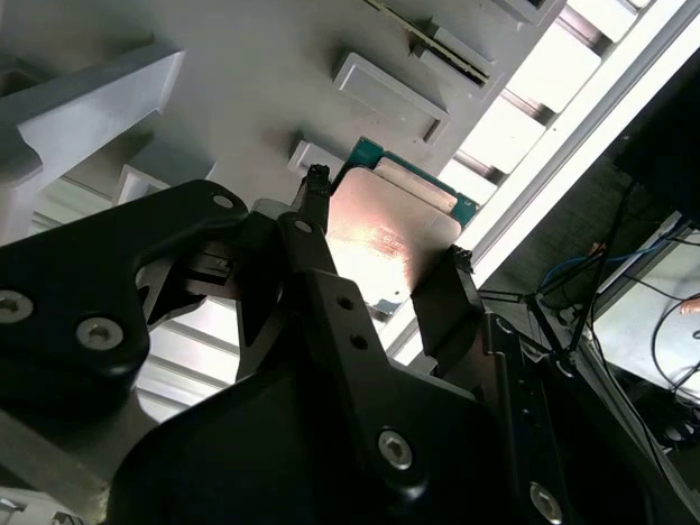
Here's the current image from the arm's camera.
<question>need distance pixel [577, 25] to the cpu at [388, 236]
I need it in m.</question>
<answer>roughly 0.158 m</answer>
<question>depth of pixel [300, 411]
I need it in m.</question>
<answer>roughly 0.071 m</answer>
<question>Where along the depth axis is pixel [370, 393], counting from the camera? I need it in m.</question>
<answer>roughly 0.070 m</answer>
<question>Straight-line distance, pixel [370, 393] to pixel [367, 162]? I need it in m.</question>
<answer>roughly 0.081 m</answer>
<question>Which is at less depth: pixel [392, 288] or pixel [577, 25]?</question>
<answer>pixel [392, 288]</answer>
<question>What's the length of the vector from pixel [571, 92] to pixel [90, 197]? I need it in m.</question>
<answer>roughly 0.272 m</answer>
<question>What distance is pixel [90, 197] from the camera at? I need it in m.</question>
<answer>roughly 0.257 m</answer>
<question>Which one is more distant from the lens: pixel [571, 92] or the cpu at [388, 236]?</question>
<answer>pixel [571, 92]</answer>
